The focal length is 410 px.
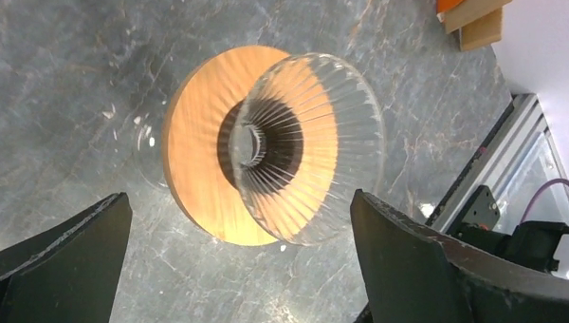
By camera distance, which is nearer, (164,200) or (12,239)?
(12,239)

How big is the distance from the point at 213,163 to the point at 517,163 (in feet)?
2.094

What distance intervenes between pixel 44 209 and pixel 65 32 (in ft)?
0.459

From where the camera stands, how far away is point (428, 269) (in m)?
0.093

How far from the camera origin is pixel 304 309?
1.530 feet

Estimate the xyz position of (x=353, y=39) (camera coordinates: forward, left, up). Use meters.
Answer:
(0.483, -0.079, 0.142)

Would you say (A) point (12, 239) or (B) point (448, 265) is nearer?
(B) point (448, 265)

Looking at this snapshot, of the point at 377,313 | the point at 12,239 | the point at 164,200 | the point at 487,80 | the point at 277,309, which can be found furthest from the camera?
the point at 487,80

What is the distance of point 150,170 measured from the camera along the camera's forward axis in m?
0.352

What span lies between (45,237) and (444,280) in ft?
0.299

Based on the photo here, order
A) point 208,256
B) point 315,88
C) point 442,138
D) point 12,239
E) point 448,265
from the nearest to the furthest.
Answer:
point 448,265 < point 315,88 < point 12,239 < point 208,256 < point 442,138

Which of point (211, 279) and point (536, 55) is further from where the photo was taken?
point (536, 55)

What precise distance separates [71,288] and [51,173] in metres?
0.250

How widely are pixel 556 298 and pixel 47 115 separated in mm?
332

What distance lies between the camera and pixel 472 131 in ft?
2.084

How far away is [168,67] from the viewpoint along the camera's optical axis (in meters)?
0.355

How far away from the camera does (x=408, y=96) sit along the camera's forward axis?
545 mm

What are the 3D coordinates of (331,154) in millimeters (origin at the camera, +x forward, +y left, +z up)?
(273, -30, 5)

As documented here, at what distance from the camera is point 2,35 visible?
0.915 feet

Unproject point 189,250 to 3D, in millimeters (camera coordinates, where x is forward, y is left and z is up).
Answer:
(379, 90, -83)

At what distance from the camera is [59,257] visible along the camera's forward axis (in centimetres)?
8.7

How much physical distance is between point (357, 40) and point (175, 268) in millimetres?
324

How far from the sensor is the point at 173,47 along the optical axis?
35.6 cm
